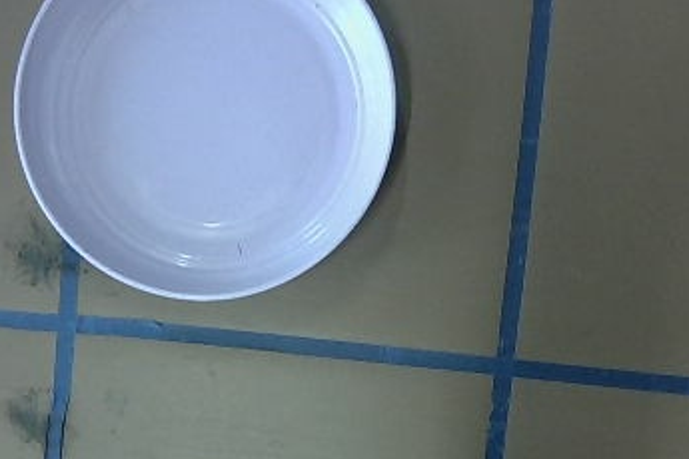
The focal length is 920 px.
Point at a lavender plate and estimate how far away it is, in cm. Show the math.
Location: (204, 104)
Endpoints: (12, 106), (396, 106)
Apparent span = 396 − 12 = 384 px
Real span ≈ 20.0 cm
Depth = focal length × real span / apparent span = 920 × 20.0 / 384 = 47.9 cm
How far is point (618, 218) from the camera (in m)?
0.493
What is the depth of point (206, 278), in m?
0.490
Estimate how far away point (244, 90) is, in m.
0.498
